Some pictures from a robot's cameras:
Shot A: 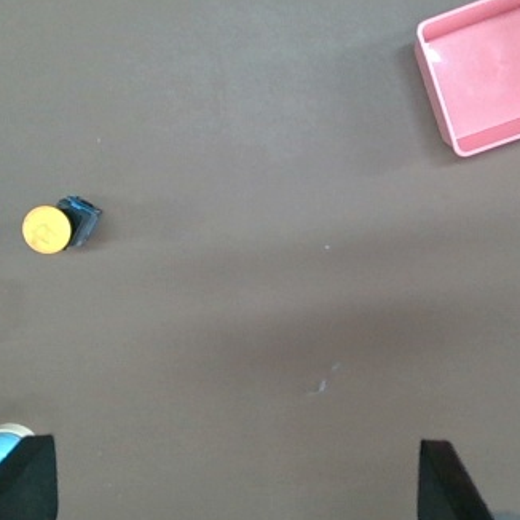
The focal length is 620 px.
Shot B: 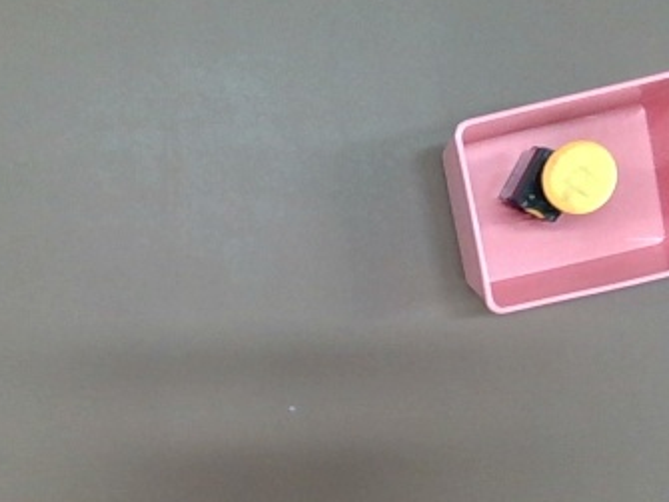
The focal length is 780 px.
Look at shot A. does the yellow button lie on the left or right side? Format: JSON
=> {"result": "left"}
